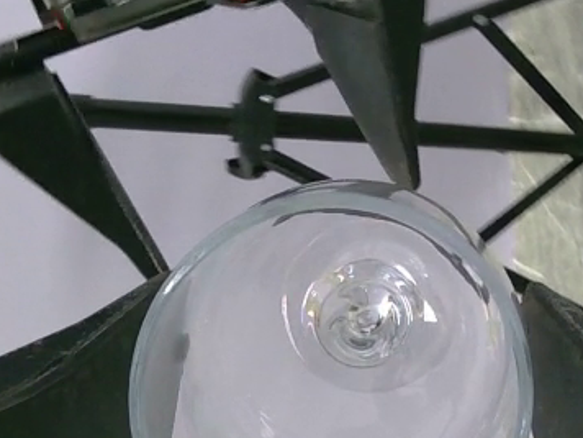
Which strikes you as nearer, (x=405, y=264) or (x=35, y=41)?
(x=405, y=264)

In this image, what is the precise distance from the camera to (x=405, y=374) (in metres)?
0.132

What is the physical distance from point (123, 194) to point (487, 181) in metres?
0.526

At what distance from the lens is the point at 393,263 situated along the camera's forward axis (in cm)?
13.3

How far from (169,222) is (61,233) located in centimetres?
9.4

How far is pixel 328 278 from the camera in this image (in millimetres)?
137

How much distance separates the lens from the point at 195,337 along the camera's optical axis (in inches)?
5.09

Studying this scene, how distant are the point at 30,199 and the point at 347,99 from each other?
44.2 centimetres

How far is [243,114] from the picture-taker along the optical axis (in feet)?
1.394

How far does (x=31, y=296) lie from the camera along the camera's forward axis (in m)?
0.608

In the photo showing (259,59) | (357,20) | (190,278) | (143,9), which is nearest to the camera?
(190,278)

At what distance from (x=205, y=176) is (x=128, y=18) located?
0.445m

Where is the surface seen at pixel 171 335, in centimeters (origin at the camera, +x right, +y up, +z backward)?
(-2.3, -2.2, -12.7)

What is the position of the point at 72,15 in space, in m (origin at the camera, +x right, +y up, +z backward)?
(-0.059, 0.055, -0.183)

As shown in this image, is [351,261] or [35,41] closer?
[351,261]

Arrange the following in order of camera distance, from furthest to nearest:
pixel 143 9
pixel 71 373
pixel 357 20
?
1. pixel 357 20
2. pixel 143 9
3. pixel 71 373

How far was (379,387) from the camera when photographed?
0.134m

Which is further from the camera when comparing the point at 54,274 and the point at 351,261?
the point at 54,274

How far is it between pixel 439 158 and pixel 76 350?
1.944ft

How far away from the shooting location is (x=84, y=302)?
0.610 meters

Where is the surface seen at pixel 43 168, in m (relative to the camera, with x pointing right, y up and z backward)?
(-0.067, 0.014, -0.186)

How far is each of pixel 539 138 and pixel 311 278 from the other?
0.390 m

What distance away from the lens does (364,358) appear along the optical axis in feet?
0.444
